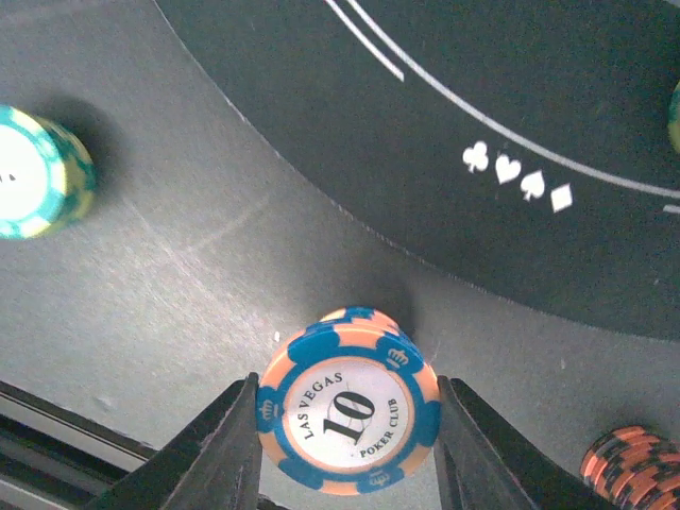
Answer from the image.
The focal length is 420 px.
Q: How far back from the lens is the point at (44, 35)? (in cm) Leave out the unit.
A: 13.8
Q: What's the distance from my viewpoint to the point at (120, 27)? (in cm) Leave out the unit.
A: 13.7
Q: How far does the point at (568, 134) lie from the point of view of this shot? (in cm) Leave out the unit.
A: 13.7
